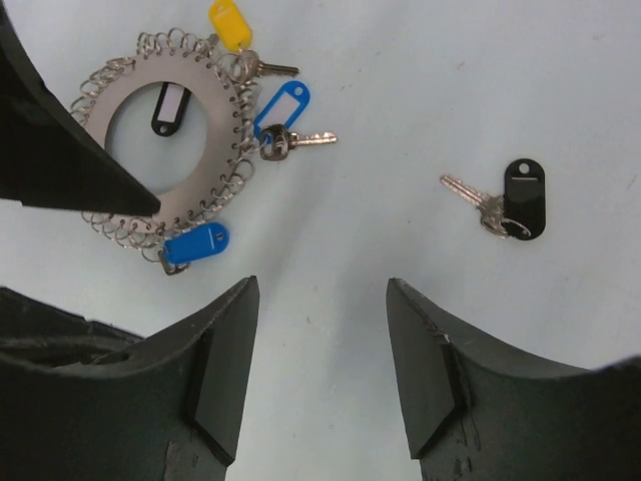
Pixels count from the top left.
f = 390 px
<question>Could you estimate how far the loose black-tagged key at (x=524, y=197) is from the fingertips of the gripper? In m, please. Number only.</question>
<answer>0.146</answer>
<question>pointing line of jaws within 0.05 metres of the black tag at (x=170, y=108)</question>
<answer>No.</answer>
<question>Work out how far left or right the yellow-tagged key at (x=229, y=24) is from the claw. In m, please. Number only. Count left as positive.</question>
<answer>0.069</answer>
<question>What's the z-distance of the black tag at (x=170, y=108) from the camera? In m, please. Number only.</question>
<answer>0.291</answer>
<question>whats the distance gripper tips -> the blue loop-tagged key at (x=283, y=108)
In m, please. Number only.</question>
<answer>0.166</answer>
<question>Please say if the solid blue tag at (x=195, y=245) is on the left or right of the tool.</question>
<answer>left</answer>
<question>Estimate the distance between the camera and the yellow-tagged key at (x=229, y=24). In m, please. Number only.</question>
<answer>0.287</answer>
